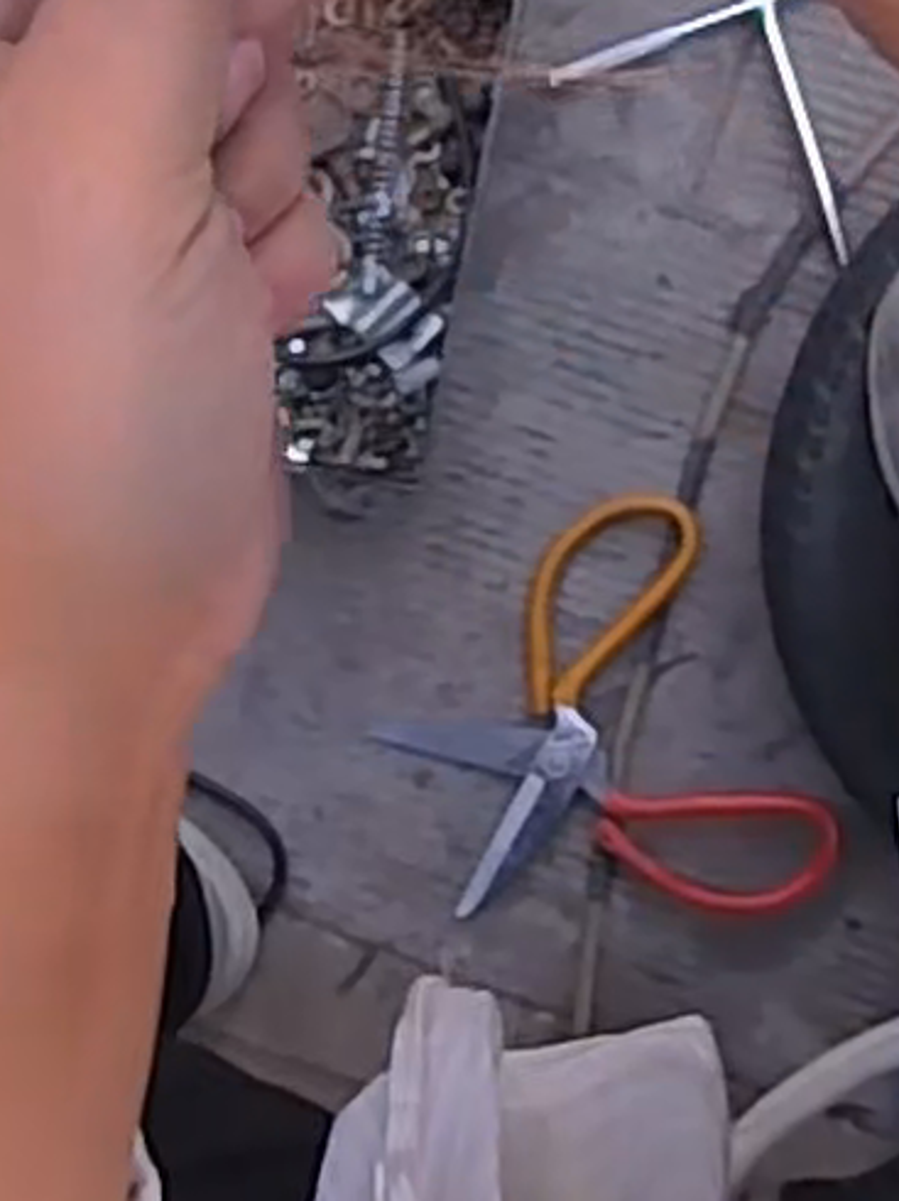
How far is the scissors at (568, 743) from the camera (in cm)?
75.1
